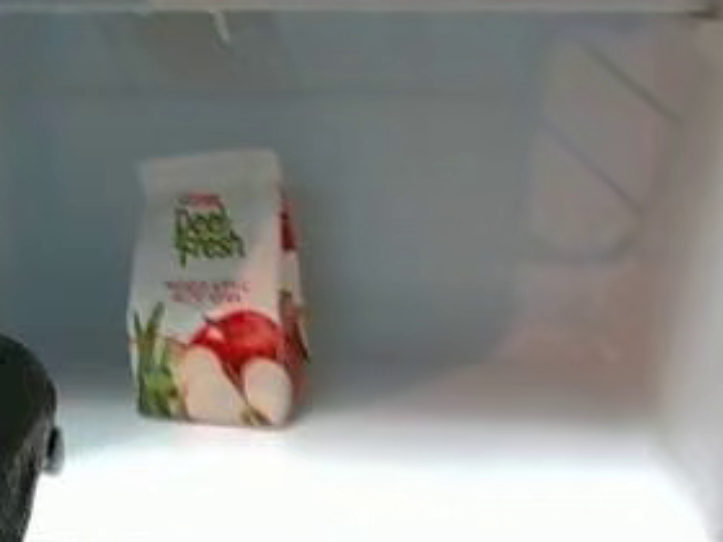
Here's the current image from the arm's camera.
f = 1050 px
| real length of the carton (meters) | 0.120 |
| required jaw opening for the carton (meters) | 0.075 |
